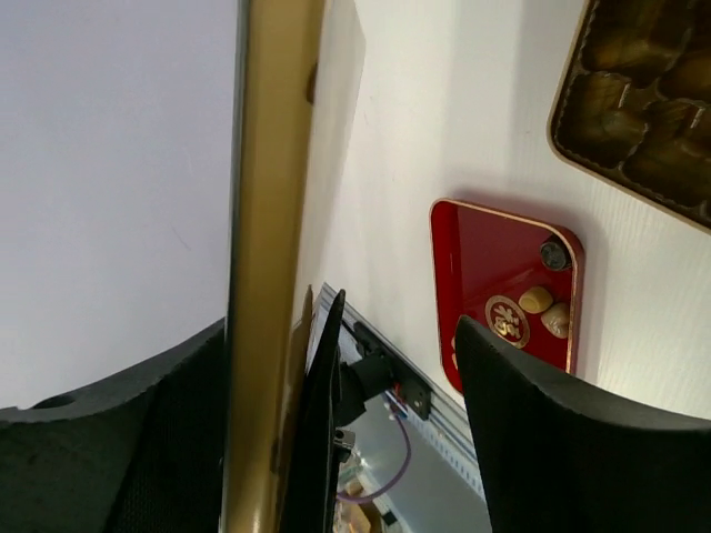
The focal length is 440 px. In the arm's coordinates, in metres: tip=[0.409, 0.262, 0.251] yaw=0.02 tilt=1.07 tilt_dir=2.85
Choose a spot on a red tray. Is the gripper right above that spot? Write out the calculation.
Red tray: pixel (484, 249)
Spot straight below the gripper: (645, 207)
Gap right in the image ~ -0.143 m
Gap up in the image ~ -0.121 m
Image right, in the arm's axes = (cos(yaw), sin(yaw)) = (cos(0.02), sin(0.02)) = (1.000, 0.020)
Image up, in the arm's axes = (-sin(yaw), cos(yaw)) = (-0.020, 1.000)
Move = gap right * image right + gap up * image up = -0.143 * (1.000, 0.020) + (-0.121) * (-0.020, 1.000) = (-0.141, -0.124) m
New position = tip + move = (0.409, 0.262) + (-0.141, -0.124) = (0.268, 0.138) m
Length of the move = sqrt((-0.141)**2 + (-0.124)**2) = 0.188 m
Lined up (within 0.02 m)? 0.188 >= 0.02, so no
